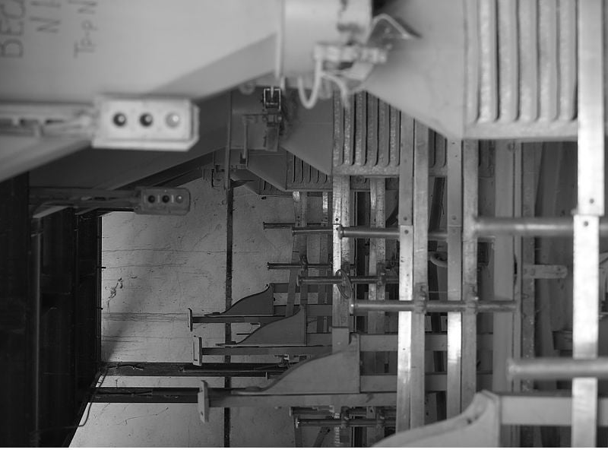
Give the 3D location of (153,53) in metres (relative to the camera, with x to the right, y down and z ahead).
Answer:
(-0.48, -0.56, 2.47)

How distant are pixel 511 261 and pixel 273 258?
548 cm

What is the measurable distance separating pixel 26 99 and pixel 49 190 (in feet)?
6.85

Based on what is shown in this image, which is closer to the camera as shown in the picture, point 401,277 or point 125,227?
point 401,277

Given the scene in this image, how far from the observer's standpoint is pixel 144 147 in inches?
99.8

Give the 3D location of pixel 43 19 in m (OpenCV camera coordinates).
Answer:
(-0.83, -0.67, 2.46)

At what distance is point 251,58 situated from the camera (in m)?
2.53

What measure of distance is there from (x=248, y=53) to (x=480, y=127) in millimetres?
890

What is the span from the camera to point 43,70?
2455 millimetres

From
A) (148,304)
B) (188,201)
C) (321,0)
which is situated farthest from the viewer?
(148,304)

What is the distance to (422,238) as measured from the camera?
4.35 m

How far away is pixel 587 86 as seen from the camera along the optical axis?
2715 mm

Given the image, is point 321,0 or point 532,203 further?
point 532,203

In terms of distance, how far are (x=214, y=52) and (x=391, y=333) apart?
3247 millimetres

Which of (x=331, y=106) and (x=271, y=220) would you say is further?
(x=271, y=220)

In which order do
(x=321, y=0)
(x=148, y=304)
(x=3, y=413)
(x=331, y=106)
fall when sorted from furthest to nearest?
(x=148, y=304) → (x=331, y=106) → (x=3, y=413) → (x=321, y=0)

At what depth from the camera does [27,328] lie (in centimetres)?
386

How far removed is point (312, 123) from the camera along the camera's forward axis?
5324mm

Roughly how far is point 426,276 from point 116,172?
2.04 m

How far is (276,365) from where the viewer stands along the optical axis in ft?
26.0

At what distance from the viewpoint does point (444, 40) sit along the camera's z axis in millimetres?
2721

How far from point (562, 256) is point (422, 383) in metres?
1.04

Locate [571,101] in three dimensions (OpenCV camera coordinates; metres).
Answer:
(0.97, -0.46, 2.75)
